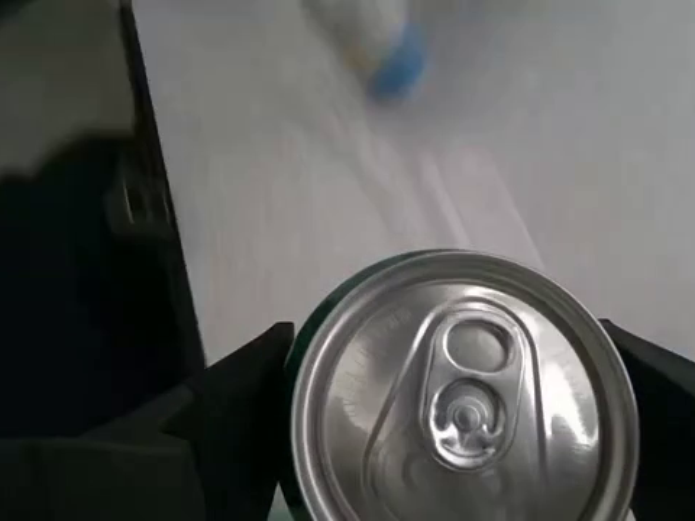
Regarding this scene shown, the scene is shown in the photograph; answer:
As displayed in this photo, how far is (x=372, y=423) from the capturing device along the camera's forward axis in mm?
84

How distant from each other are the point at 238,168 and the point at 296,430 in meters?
0.40

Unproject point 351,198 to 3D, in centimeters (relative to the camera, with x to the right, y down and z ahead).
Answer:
(0.4, -5.1, 39.5)

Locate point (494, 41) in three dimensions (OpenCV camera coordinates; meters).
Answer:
(0.120, -0.179, 0.370)

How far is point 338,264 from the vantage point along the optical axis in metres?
0.39

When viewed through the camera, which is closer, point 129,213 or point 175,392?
point 175,392

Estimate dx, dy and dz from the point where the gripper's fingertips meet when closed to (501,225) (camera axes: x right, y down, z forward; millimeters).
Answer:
(92, -45, 229)

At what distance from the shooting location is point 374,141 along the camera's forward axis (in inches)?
15.64

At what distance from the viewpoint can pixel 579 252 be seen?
309mm

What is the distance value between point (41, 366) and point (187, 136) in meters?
0.31

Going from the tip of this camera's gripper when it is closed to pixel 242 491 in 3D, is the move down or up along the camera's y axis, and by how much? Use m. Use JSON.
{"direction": "down", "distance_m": 0.019}

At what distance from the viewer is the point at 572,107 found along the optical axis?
13.07 inches

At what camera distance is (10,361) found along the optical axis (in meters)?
0.58

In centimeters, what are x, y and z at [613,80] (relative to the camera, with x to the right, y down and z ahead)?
(19.5, -13.3, 32.3)

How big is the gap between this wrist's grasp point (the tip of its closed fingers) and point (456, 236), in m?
0.25

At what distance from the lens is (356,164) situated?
0.40 metres

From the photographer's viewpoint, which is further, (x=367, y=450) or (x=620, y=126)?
(x=620, y=126)

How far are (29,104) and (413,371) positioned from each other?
29.32 inches

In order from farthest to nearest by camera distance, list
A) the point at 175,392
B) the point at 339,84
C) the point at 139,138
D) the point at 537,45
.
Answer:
the point at 139,138 → the point at 339,84 → the point at 537,45 → the point at 175,392

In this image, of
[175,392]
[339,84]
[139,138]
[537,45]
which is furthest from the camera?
[139,138]

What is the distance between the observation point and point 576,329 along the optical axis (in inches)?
3.48

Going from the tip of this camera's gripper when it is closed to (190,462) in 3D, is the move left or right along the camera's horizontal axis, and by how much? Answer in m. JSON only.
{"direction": "left", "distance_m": 0.043}

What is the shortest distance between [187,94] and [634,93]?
42.3 cm

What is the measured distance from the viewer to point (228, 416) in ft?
0.23

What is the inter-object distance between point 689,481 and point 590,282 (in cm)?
26.5

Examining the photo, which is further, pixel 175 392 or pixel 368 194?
pixel 368 194

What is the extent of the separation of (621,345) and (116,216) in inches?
17.00
